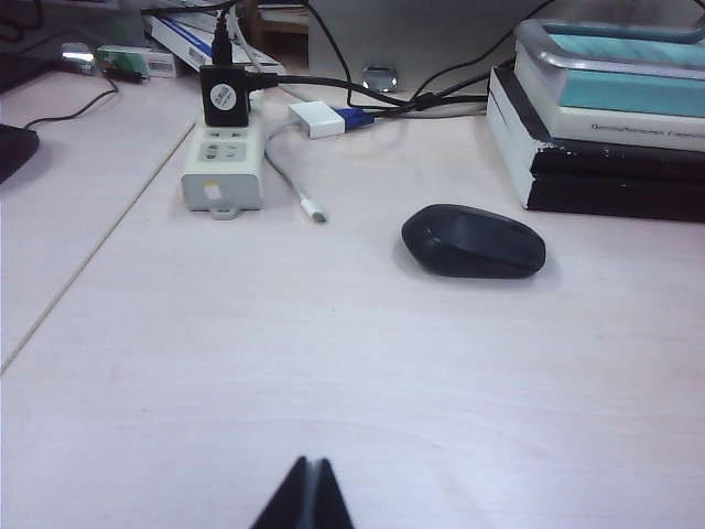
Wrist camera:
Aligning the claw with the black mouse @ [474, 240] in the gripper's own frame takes 8cm to the right and 6cm down.
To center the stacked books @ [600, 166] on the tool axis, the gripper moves 20cm to the right and 5cm down.
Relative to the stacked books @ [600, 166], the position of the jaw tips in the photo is lower.
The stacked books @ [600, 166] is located 38cm from the end effector's fingertips.
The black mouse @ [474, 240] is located 25cm from the end effector's fingertips.
